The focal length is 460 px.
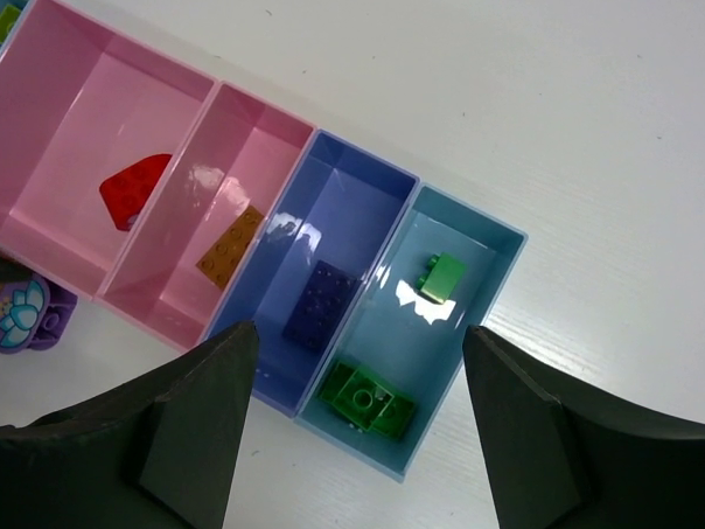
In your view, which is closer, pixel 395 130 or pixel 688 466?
pixel 688 466

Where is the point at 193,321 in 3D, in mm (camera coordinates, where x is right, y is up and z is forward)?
(-118, -43, 344)

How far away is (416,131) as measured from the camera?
0.363 m

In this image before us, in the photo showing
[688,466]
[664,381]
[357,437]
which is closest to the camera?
[688,466]

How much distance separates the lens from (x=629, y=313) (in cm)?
33.4

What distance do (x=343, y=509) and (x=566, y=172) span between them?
1.005 feet

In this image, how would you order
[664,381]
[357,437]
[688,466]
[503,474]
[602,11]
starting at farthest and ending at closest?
[602,11], [664,381], [357,437], [503,474], [688,466]

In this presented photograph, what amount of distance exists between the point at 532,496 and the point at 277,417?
0.285m

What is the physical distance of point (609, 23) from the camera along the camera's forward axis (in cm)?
35.9

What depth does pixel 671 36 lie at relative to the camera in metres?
0.353

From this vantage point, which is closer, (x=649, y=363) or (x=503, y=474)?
(x=503, y=474)

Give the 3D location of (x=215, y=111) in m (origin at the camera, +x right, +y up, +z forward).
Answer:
(-0.091, 0.102, 0.309)

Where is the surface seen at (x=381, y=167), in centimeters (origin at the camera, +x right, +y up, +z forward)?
(1.9, 6.4, 30.3)

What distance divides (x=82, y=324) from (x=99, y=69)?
0.211 m

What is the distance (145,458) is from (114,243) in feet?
1.110

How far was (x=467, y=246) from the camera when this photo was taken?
0.345 meters

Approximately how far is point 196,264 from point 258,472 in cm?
16.5

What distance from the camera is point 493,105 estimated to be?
36.0 cm

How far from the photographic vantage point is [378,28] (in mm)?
375

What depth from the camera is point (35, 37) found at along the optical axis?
0.331m

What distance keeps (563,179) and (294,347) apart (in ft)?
0.796

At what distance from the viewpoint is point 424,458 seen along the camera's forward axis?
33.6 centimetres

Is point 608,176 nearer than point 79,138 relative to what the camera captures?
Yes
